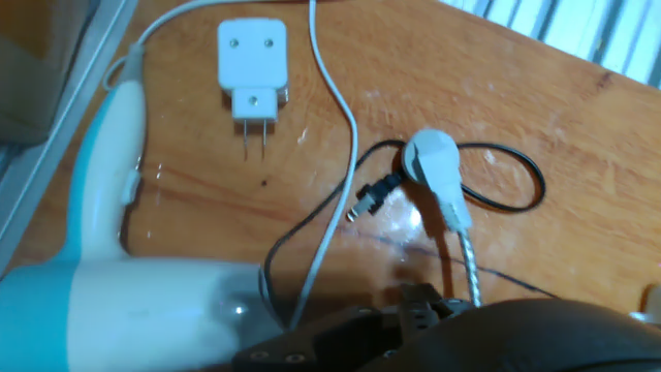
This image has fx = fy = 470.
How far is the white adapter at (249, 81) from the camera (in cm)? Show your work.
Physical size ≈ 4.3 cm
Edge pixels: (219, 81), (287, 81)
Apparent size = 287 - 219 = 68 px
Depth = focal length × physical size / apparent size = 470 × 4.3 / 68 = 29.7 cm
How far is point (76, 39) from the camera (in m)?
0.34
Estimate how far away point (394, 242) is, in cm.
32.7
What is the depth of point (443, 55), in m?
0.34
